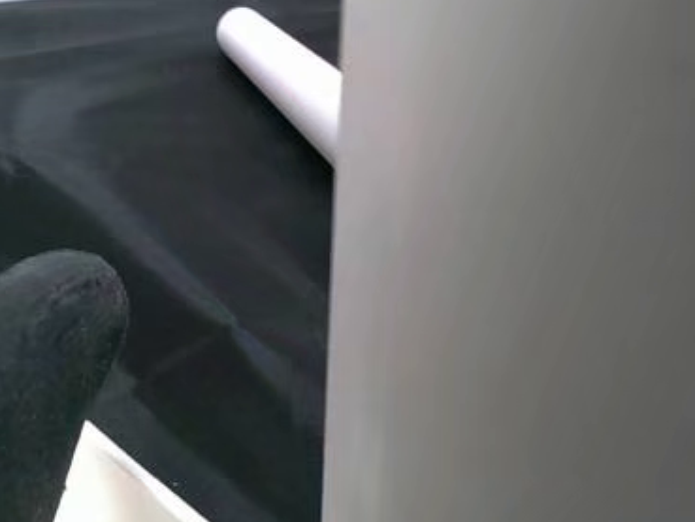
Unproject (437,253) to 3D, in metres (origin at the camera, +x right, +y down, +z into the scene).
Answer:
(0.008, -0.001, 0.071)

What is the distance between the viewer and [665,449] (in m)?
0.07

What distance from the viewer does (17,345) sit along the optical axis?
71 millimetres

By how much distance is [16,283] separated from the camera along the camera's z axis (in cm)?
8.6

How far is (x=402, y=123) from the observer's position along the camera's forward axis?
68 millimetres

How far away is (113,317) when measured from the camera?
0.300 ft

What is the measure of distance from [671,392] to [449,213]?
0.89 inches

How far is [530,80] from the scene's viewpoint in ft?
0.20

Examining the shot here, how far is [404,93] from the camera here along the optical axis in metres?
0.07

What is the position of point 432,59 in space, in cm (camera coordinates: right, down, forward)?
(0.7, -1.7, 6.5)

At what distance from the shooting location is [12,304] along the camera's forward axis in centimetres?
7.9

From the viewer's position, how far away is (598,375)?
2.67 inches

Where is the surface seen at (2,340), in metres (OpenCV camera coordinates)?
(-0.033, 0.008, 0.071)

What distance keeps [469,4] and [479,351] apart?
31 mm
